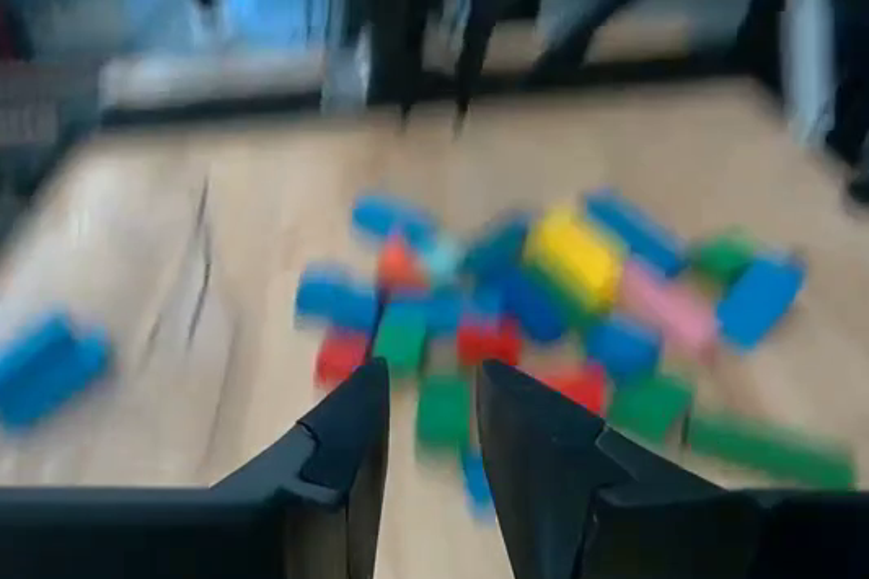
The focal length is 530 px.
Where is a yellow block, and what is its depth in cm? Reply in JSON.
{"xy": [571, 250], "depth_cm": 37.7}
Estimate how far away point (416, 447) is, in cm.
28.7
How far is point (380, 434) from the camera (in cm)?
8.3
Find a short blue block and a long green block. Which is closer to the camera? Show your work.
Short blue block: at (623, 341), depth ≈ 31.3 cm
Long green block: at (749, 442), depth ≈ 27.0 cm
Comparison: 27.0 < 31.3
Closer: long green block
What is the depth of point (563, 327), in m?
0.333
